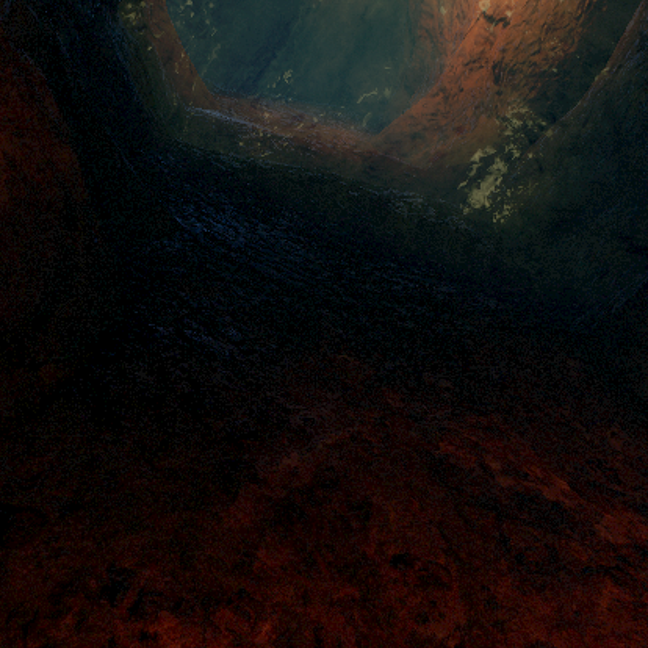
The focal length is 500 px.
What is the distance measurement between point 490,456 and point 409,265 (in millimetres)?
2580

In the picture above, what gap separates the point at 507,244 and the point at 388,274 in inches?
80.4

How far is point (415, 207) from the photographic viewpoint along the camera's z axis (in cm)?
553

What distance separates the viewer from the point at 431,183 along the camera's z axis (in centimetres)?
745

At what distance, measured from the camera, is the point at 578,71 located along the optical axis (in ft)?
22.1

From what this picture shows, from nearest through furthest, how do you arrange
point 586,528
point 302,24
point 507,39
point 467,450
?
point 586,528
point 467,450
point 507,39
point 302,24

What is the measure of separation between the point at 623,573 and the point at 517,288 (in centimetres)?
338

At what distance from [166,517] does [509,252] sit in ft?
15.7

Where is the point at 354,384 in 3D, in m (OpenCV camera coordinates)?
(0.15, 0.31, 2.53)

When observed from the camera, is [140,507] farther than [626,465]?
No

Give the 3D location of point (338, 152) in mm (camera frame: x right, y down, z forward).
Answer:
(180, -2438, 7444)

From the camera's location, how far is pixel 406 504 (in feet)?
6.09

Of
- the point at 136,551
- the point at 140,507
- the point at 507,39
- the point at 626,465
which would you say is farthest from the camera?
the point at 507,39

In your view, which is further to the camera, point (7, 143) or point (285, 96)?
point (285, 96)

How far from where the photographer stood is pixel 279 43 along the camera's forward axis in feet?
44.8

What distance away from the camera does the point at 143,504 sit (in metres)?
1.43

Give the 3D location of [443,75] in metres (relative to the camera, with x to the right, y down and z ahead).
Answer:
(2.12, -4.47, 9.66)

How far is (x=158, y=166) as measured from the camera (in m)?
4.45

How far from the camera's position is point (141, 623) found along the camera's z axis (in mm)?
1159

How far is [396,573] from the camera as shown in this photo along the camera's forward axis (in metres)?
1.58

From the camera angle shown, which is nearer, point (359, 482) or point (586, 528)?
point (359, 482)

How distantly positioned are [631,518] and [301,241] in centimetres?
291

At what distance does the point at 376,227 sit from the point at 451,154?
11.4ft
